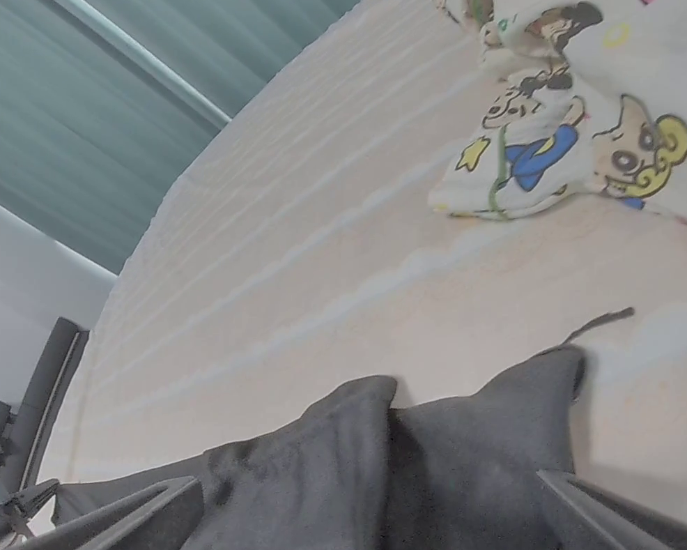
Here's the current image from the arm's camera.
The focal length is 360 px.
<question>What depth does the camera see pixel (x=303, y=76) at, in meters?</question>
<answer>0.743 meters</answer>
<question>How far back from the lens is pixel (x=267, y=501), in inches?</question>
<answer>5.4 inches</answer>
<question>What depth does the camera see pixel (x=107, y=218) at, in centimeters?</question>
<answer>197.0 centimeters</answer>
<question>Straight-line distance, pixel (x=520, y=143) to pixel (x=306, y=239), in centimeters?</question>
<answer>17.5 centimeters</answer>
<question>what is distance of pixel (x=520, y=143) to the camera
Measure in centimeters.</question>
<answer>14.8 centimeters</answer>
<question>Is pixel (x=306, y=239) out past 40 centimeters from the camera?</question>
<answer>no</answer>
